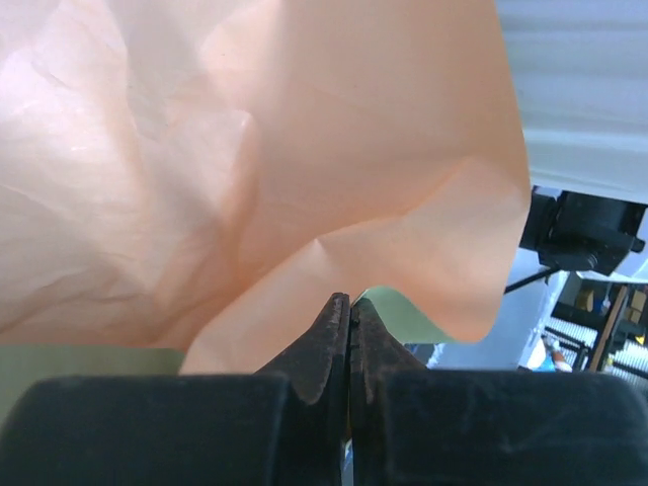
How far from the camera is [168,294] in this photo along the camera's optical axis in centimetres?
20.8

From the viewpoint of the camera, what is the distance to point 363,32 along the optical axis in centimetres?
17.9

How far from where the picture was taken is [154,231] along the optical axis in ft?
0.632

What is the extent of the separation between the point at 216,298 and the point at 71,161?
9.2 cm

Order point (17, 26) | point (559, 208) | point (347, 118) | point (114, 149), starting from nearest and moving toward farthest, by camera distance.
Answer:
point (17, 26), point (114, 149), point (347, 118), point (559, 208)

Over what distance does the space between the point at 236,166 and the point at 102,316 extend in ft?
0.282

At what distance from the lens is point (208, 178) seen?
0.652ft

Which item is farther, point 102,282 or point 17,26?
point 102,282

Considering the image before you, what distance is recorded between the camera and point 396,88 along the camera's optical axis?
18.0cm

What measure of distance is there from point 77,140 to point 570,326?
366.8 centimetres

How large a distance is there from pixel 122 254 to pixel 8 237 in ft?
0.129

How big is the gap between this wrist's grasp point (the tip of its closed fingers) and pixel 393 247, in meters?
0.028

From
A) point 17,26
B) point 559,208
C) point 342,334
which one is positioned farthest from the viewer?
point 559,208

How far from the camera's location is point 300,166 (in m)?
0.205

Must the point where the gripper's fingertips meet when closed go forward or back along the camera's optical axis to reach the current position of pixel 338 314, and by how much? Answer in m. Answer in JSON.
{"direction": "back", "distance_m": 0.037}

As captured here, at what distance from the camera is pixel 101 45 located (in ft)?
0.513

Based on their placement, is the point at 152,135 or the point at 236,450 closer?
the point at 236,450

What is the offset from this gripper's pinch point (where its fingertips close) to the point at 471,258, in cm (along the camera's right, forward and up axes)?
(4.9, 1.7, 1.3)

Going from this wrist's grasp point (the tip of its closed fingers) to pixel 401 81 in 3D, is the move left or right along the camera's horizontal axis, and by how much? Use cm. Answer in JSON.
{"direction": "right", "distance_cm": 2.4}

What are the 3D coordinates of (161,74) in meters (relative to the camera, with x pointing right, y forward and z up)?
(-0.062, 0.173, 0.065)

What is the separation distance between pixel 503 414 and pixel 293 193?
18.4cm

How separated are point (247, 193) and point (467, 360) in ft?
1.580

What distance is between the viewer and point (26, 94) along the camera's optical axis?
0.470ft

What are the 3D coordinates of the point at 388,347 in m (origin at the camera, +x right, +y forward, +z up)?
(0.013, 0.090, -0.022)

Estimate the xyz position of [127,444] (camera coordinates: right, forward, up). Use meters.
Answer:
(-0.014, 0.032, -0.014)

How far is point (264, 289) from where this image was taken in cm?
15.8

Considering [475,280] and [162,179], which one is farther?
[162,179]
